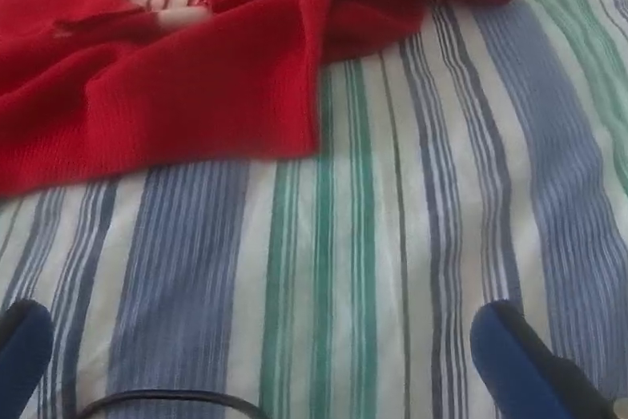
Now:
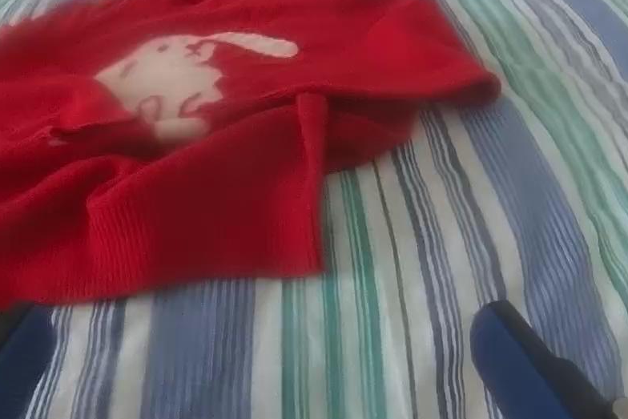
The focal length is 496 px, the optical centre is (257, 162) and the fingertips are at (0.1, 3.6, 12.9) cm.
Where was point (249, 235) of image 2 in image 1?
[244, 117]
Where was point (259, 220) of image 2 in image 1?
[255, 100]
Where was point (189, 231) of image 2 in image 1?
[184, 110]
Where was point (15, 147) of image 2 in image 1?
[22, 41]
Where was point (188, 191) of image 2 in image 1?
[185, 71]
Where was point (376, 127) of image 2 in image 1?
[382, 18]
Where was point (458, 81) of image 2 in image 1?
out of view
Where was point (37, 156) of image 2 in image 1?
[42, 48]
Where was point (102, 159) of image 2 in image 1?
[104, 46]
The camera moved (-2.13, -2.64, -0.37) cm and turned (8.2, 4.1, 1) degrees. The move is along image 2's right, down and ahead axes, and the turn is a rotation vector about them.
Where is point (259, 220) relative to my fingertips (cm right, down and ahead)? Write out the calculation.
Match in image 1: (255, 100)
Lens distortion: small
Corrected for the turn = (255, 100) rotated by (-8.2, -4.1, -1) degrees = (219, 172)
Parallax in y = 172 - 220 = -48 px
Pixels from centre = 172 - 162 = 10 px
Depth = (focal length * move down - pixels from centre * move ahead) / parallax = (496 * (-2.64) - 10 * (-0.37)) / (-48) = (-1309.44 - (-3.7)) / (-48) = -1305.74 / (-48) = 27.2 cm
Right of the camera = (x - centre x) * depth / focal length = (259 - 257) * 27.2 / 496 = 0.1 cm
Down from the camera = (y - centre y) * depth / focal length = (220 - 162) * 27.2 / 496 = 3.2 cm
Offset = (right, down, depth) - fingertips = (0.1, 3.2, 27.2) - (0.1, 3.6, 12.9) = (0.0, -0.4, 14.3) cm
Between the fingers? no
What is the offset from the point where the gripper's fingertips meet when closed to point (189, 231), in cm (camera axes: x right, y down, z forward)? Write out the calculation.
Match in image 1: (184, 110)
Lens distortion: small
Corrected for the turn = (184, 110) rotated by (-8.2, -4.1, -1) degrees = (147, 183)
Parallax in y = 183 - 231 = -48 px
Pixels from centre = 183 - 162 = 21 px
Depth = (focal length * move down - pixels from centre * move ahead) / parallax = (496 * (-2.64) - 21 * (-0.37)) / (-48) = (-1309.44 - (-7.77)) / (-48) = -1301.67 / (-48) = 27.1 cm
Right of the camera = (x - centre x) * depth / focal length = (189 - 257) * 27.1 / 496 = -3.7 cm
Down from the camera = (y - centre y) * depth / focal length = (231 - 162) * 27.1 / 496 = 3.8 cm
Offset = (right, down, depth) - fingertips = (-3.7, 3.8, 27.1) - (0.1, 3.6, 12.9) = (-3.8, 0.2, 14.2) cm
Between the fingers? no
